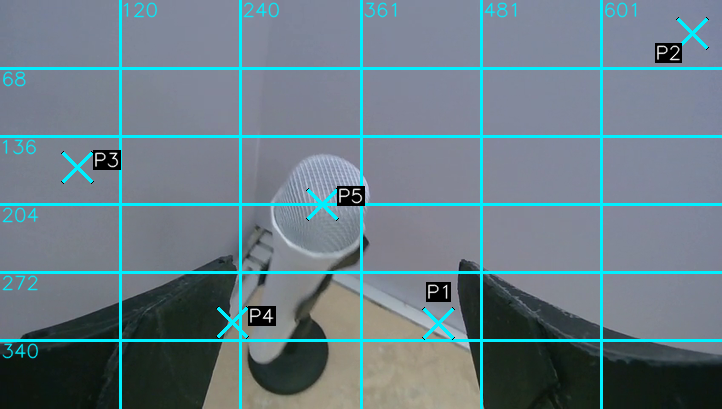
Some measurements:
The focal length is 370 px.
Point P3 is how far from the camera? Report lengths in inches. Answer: Around 9.0 inches
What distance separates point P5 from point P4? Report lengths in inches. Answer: Around 16.5 inches
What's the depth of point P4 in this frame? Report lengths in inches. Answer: Around 20.3 inches
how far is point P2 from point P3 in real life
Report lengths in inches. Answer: Around 15.9 inches
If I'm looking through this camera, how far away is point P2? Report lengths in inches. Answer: Around 9.3 inches
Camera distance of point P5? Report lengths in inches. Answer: Around 6.6 inches
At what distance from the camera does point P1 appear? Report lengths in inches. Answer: Around 23.5 inches
